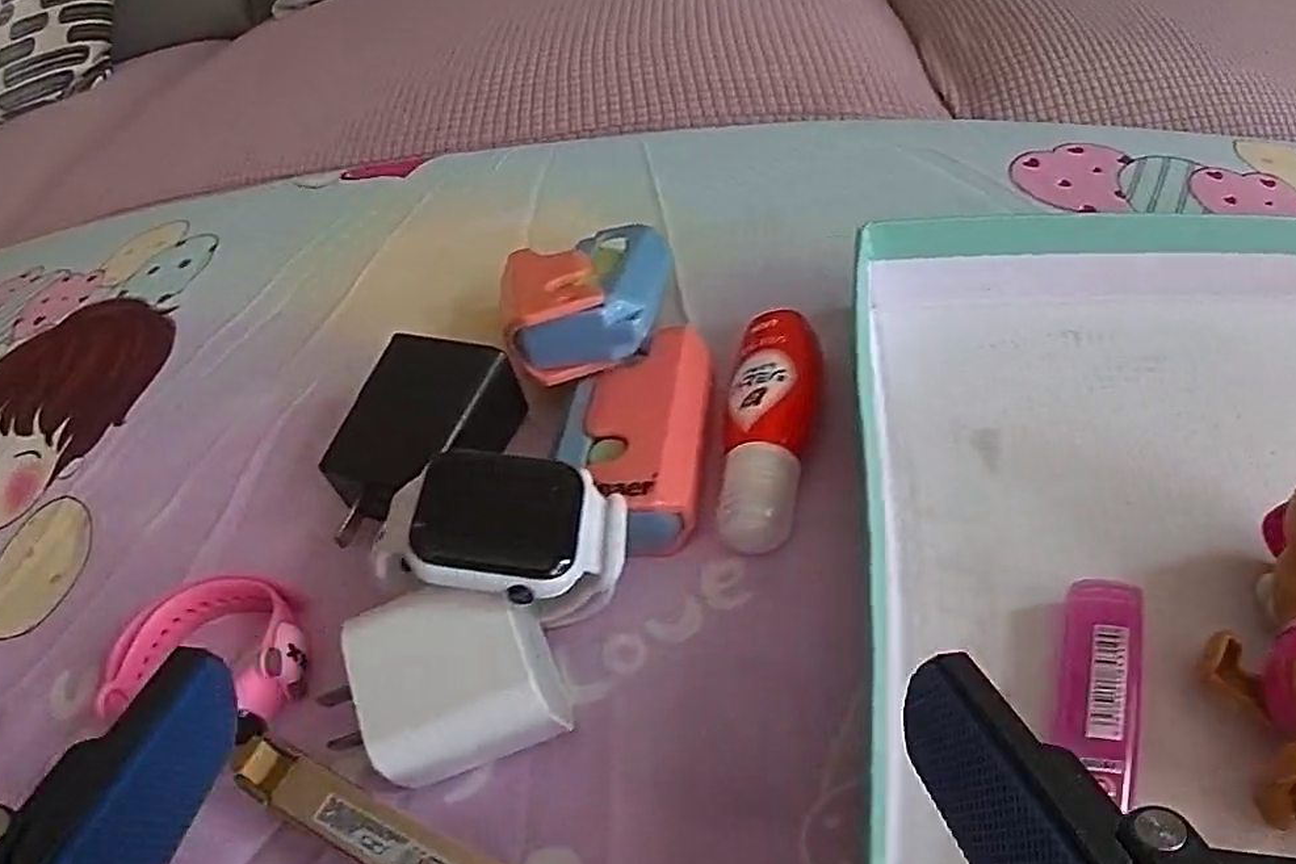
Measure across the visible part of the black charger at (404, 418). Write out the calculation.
Physical span ≈ 6.1 cm
Opposite edges: (321, 468), (506, 358)
Span in the image = √((506 - 321)² + (468 - 358)²) = 215 px
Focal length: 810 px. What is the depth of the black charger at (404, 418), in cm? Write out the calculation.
Distance from the camera = focal length × physical span / span in the image = 810 × 6.1 / 215 = 23.0 cm
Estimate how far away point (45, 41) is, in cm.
86.0
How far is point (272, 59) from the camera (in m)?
0.648
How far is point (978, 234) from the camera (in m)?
0.215
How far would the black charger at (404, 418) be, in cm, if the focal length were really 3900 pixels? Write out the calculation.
Distance from the camera = focal length × physical span / span in the image = 3900 × 6.1 / 215 = 110.7 cm
